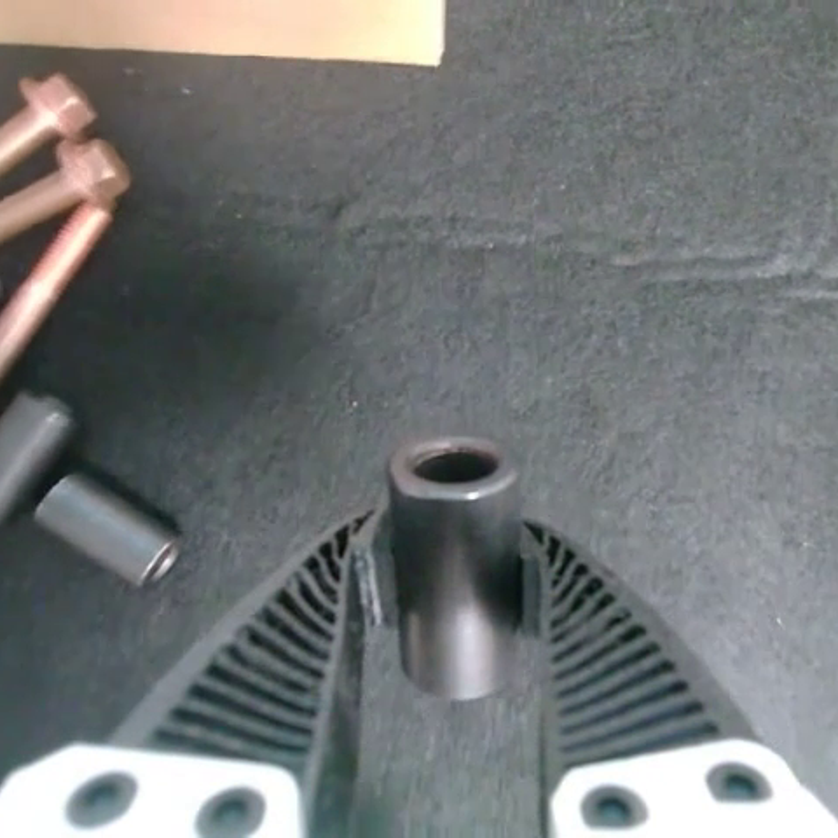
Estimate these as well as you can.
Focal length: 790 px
1. At what distance from the camera does the black sleeve appear? Measure in centimetres. A rough figure will do.
12
2. open gripper how much for the black sleeve? Measure in centimetres. A rough figure will do.
2
